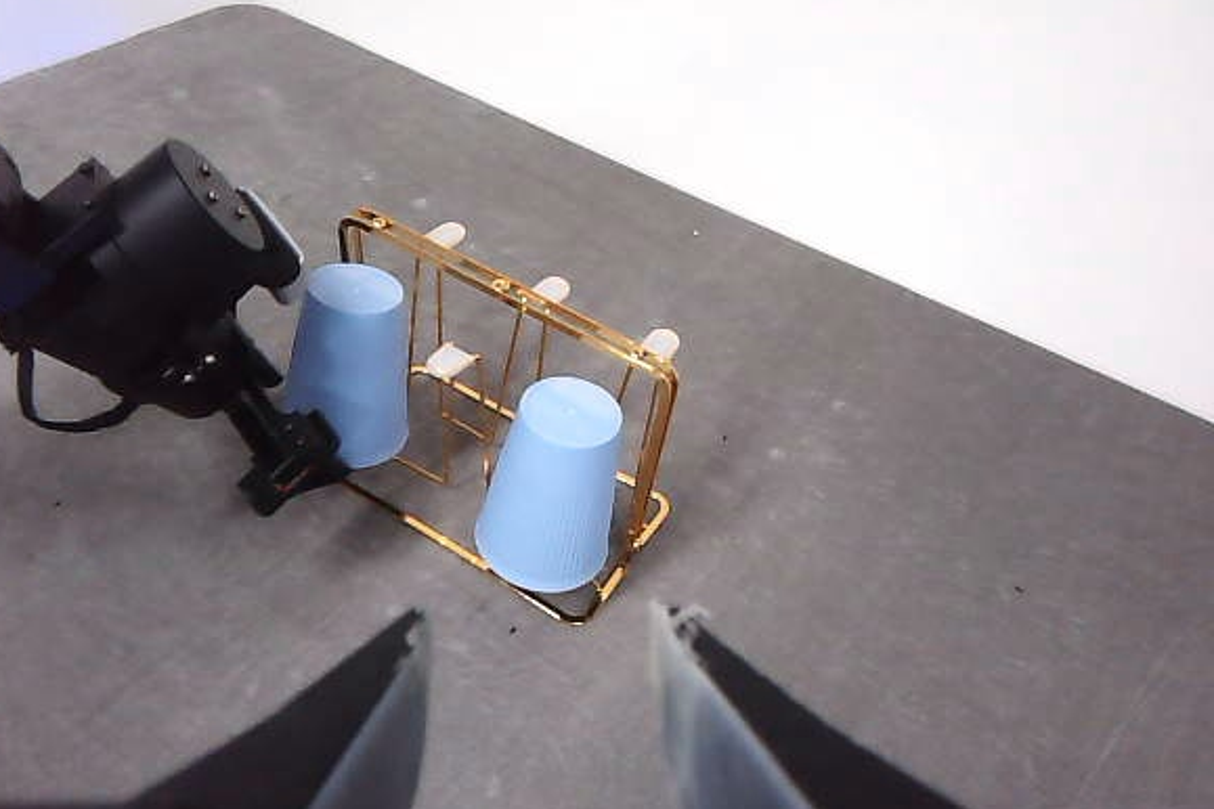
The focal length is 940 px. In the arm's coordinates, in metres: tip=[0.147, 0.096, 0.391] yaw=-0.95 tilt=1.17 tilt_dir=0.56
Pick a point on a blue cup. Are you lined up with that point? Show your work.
Blue cup: at (546, 516)
Spot straight below the gripper: below the image
Error right in the image ~ 0.033 m
Error up in the image ~ 0.261 m
Image right, in the arm's axes = (cos(yaw), sin(yaw)) = (cos(-0.95), sin(-0.95)) = (0.582, -0.813)
Image up, in the arm's axes = (-sin(yaw), cos(yaw)) = (0.813, 0.582)
Move = error right * image right + error up * image up = 0.033 * (0.582, -0.813) + 0.261 * (0.813, 0.582) = (0.231, 0.125) m
New position = tip + move = (0.147, 0.096) + (0.231, 0.125) = (0.378, 0.221) m
Length of the move = sqrt(0.231**2 + 0.125**2) = 0.263 m
Lined up (within 0.02 m)? 0.263 >= 0.02, so no
